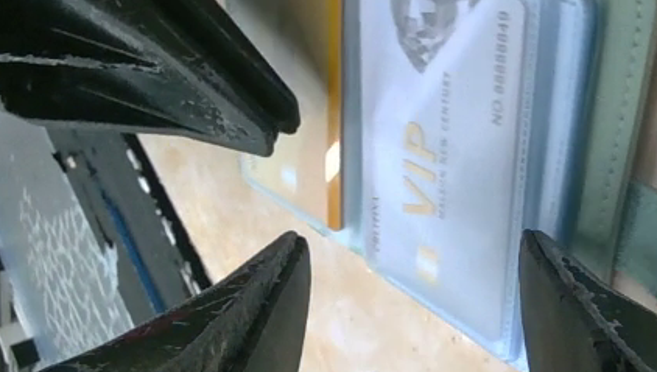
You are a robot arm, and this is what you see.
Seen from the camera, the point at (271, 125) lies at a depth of 18 cm.
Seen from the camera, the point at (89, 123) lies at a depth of 20 cm.
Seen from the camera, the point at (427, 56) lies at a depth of 16 cm.
